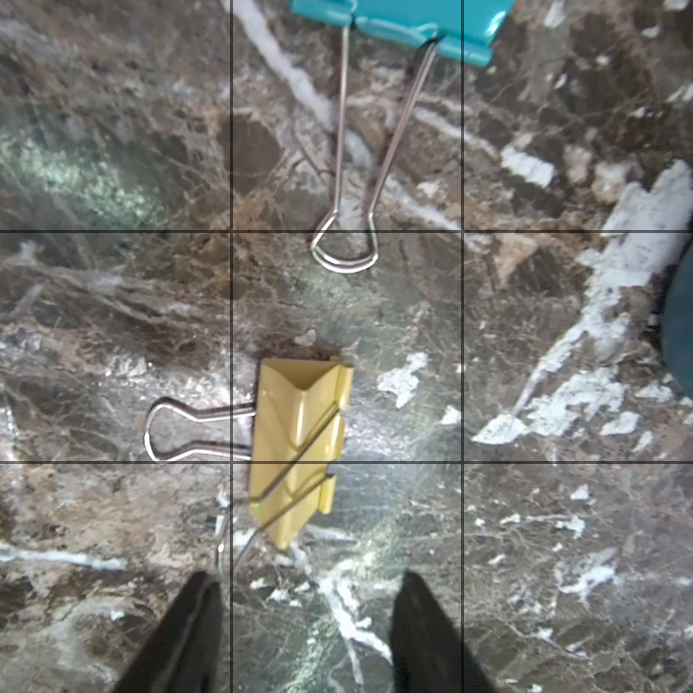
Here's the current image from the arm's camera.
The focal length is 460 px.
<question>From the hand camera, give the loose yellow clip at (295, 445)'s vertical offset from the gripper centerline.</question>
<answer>0.3 inches up</answer>
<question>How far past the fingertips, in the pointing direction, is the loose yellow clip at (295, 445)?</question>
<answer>around 1.5 inches</answer>
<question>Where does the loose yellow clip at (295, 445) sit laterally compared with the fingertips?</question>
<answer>0.1 inches left</answer>
